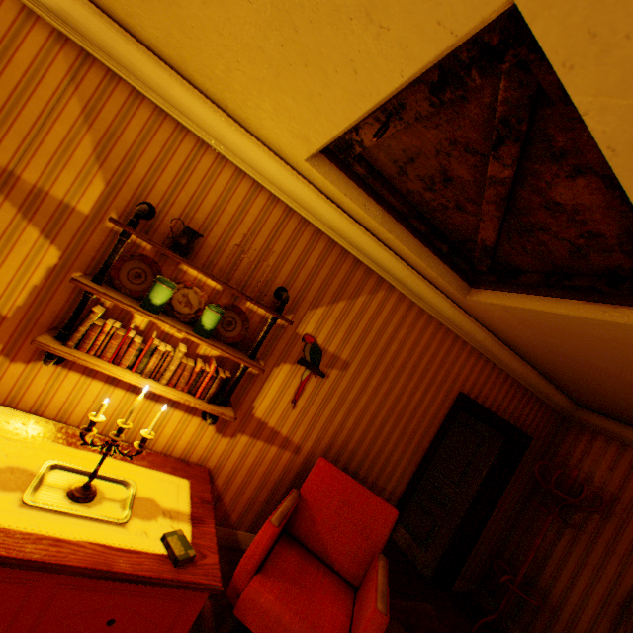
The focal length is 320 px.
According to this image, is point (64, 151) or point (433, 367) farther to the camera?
point (433, 367)

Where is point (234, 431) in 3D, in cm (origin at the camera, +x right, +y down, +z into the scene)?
(-73, 104, 284)

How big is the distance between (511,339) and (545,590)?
343 centimetres

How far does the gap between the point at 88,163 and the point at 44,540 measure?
2.19m

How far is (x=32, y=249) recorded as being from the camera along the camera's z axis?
82.0 inches

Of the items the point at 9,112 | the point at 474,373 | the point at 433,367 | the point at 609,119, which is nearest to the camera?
the point at 609,119

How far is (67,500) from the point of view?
1.76m

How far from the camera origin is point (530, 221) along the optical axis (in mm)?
1952

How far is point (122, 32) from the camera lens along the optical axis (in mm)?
1966

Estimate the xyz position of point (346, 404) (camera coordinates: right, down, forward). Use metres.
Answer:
(0.31, 0.90, 3.25)

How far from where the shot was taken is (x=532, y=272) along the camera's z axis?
8.13 feet

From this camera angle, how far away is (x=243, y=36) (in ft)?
4.89

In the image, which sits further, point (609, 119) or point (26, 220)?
point (26, 220)

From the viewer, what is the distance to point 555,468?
4.63 metres

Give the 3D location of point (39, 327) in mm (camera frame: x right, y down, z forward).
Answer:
(-1904, 78, 2172)

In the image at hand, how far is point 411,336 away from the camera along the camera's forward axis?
342cm

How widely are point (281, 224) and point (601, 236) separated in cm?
212

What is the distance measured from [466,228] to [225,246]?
6.18ft

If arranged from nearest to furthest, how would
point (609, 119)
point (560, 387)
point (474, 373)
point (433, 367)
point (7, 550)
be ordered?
point (609, 119) → point (7, 550) → point (433, 367) → point (474, 373) → point (560, 387)

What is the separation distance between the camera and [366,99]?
1.44 meters

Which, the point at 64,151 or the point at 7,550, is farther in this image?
the point at 64,151

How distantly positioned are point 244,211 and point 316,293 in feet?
3.04

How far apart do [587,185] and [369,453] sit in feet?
9.81
